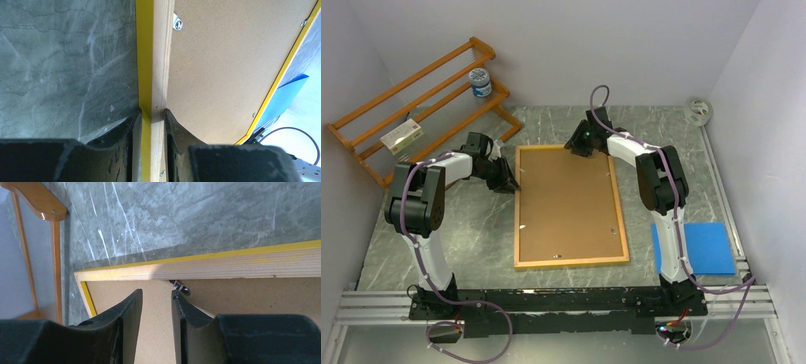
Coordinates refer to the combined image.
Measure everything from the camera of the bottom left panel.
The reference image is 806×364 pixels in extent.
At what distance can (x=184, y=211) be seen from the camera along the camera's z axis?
13.4 centimetres

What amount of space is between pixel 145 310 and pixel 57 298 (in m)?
0.259

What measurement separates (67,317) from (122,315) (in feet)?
1.435

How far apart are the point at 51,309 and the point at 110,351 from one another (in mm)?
495

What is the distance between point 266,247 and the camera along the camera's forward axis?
104mm

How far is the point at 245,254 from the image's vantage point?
10.0cm

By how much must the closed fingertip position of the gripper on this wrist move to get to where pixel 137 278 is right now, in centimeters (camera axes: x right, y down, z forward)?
(-2.1, -1.3, 2.0)

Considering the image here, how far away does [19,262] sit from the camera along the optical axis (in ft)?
1.743

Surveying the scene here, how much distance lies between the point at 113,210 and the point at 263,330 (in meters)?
0.192

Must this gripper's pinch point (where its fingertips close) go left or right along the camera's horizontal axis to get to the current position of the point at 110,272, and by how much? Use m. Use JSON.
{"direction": "left", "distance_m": 0.058}

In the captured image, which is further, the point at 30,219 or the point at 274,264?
the point at 30,219

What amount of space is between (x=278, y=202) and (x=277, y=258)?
0.034 metres

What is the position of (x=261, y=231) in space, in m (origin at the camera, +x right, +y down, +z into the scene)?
(0.063, -0.026, 0.104)

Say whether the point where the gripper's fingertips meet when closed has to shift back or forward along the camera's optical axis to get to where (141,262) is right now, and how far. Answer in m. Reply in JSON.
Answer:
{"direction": "forward", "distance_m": 0.028}

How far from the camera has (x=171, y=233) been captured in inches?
5.85

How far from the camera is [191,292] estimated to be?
146 millimetres

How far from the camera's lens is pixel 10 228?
51.1 cm

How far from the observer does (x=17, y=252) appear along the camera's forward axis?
527 millimetres

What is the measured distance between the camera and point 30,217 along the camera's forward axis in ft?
1.076

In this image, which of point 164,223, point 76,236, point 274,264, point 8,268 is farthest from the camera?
point 8,268

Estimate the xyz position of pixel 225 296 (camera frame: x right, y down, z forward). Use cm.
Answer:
(4.8, 1.9, 12.7)

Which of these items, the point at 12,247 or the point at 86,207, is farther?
the point at 12,247

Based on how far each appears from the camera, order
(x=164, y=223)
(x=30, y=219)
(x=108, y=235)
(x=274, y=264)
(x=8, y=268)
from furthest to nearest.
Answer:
(x=8, y=268) → (x=30, y=219) → (x=108, y=235) → (x=164, y=223) → (x=274, y=264)

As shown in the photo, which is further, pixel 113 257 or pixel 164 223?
pixel 113 257

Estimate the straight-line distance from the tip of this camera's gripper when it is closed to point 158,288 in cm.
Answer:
2.1

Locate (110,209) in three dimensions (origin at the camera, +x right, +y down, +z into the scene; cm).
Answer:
(-6.2, -7.3, 19.1)

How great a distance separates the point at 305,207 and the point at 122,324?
0.374ft
